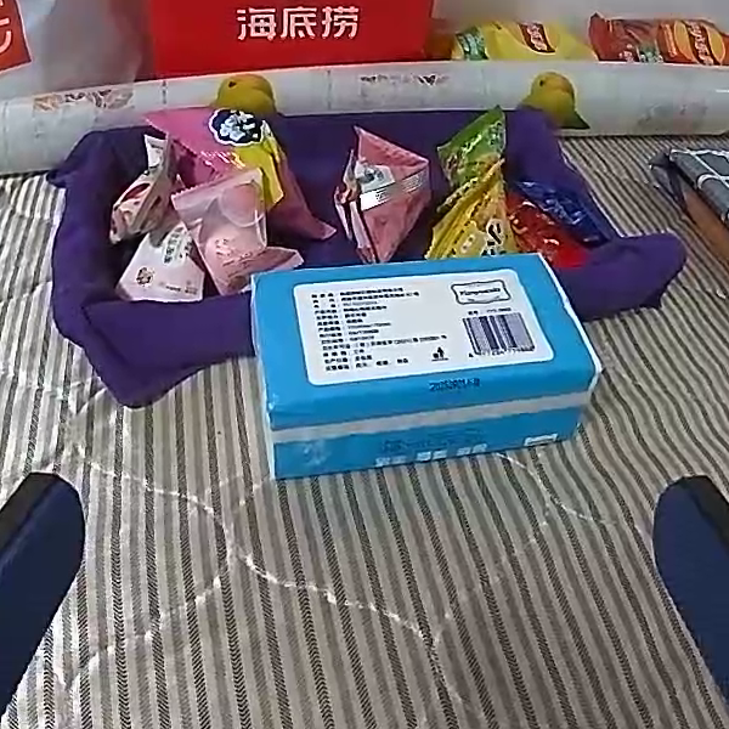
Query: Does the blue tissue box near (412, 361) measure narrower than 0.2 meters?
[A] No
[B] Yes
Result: B
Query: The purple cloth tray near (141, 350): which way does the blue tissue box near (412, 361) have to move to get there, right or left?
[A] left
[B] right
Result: A
